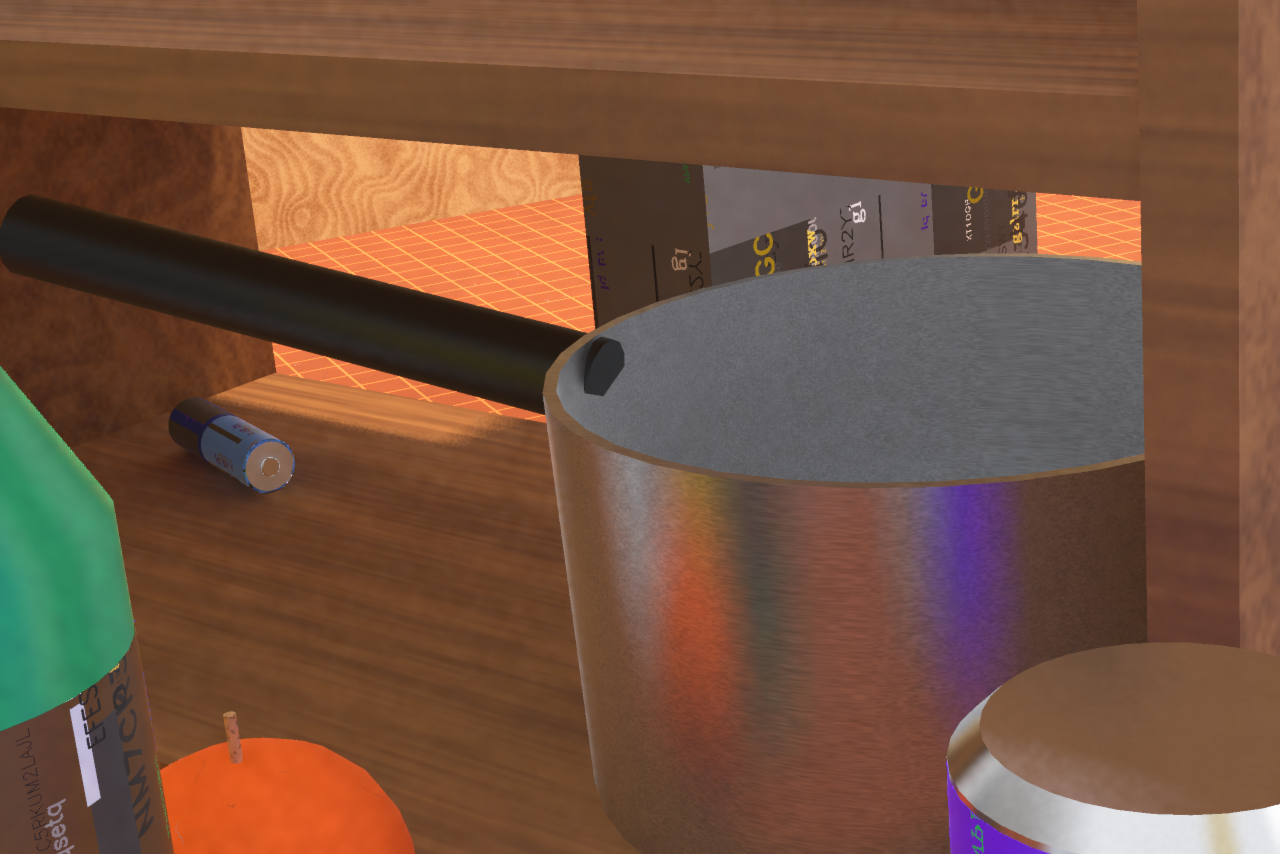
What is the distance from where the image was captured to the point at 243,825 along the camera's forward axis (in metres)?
0.425

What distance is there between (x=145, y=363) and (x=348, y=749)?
0.308 metres

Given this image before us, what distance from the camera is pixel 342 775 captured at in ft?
1.453

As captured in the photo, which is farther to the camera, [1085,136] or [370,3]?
[370,3]

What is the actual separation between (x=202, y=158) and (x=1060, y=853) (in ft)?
2.064

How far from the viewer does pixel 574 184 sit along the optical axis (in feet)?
3.900

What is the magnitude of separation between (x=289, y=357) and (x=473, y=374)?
42.1cm

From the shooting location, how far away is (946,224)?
0.813m

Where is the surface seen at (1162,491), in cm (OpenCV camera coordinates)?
(7.9, 1.0, 33.9)

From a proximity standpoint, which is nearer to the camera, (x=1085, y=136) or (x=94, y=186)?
(x=1085, y=136)

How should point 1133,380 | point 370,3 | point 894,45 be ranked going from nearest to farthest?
point 894,45, point 370,3, point 1133,380

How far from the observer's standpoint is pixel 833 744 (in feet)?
1.422

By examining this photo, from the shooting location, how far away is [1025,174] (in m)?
0.339

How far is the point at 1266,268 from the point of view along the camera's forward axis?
32.7cm

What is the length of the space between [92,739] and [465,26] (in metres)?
0.182

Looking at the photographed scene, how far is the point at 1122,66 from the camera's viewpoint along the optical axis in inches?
13.65

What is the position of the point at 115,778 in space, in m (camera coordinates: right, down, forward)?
(-0.079, 0.053, 0.338)
